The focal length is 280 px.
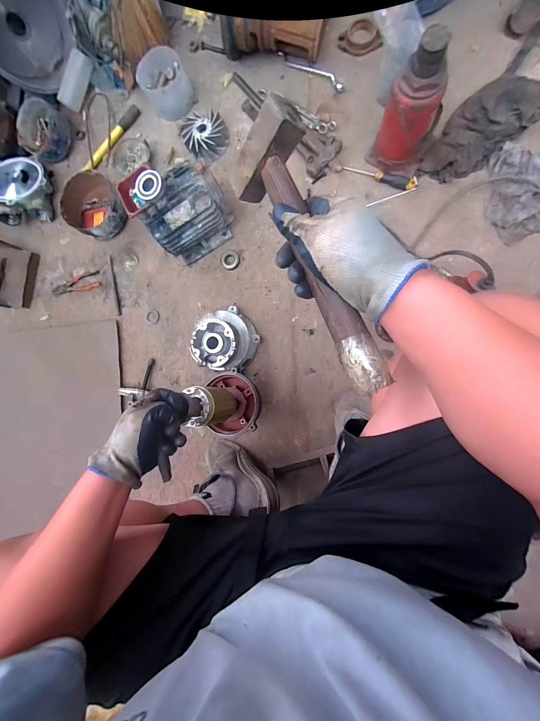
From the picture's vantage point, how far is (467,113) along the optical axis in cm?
78.7

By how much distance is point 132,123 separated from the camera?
98.1 cm

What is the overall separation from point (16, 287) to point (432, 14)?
162.4 centimetres

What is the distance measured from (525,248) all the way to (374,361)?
2.811 feet

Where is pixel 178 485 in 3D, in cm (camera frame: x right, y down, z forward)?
(-30.4, 41.4, 92.7)

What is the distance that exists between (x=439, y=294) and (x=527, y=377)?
8.9cm

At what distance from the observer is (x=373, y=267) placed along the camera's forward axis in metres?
0.235

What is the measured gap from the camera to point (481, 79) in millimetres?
842

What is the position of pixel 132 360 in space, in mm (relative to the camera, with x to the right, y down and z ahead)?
(-469, 1, 957)

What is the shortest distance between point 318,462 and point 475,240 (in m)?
0.774

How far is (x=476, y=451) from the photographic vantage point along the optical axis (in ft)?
0.845

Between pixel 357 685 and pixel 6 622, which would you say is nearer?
pixel 357 685

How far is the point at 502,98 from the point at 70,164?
1.384 metres

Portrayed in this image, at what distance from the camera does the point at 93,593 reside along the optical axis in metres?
0.362

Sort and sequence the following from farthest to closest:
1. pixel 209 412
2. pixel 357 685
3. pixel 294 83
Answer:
pixel 294 83, pixel 209 412, pixel 357 685

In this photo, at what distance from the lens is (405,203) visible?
0.822 meters

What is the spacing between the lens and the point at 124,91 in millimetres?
1004

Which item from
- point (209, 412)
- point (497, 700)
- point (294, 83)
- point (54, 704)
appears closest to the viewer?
point (497, 700)

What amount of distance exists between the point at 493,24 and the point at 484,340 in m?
1.254

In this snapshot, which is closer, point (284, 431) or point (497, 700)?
point (497, 700)

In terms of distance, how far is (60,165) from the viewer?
101.3 cm

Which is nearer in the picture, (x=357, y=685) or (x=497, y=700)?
(x=497, y=700)

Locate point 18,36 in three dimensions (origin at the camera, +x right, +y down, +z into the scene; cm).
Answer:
(-85.3, -109.6, 95.0)
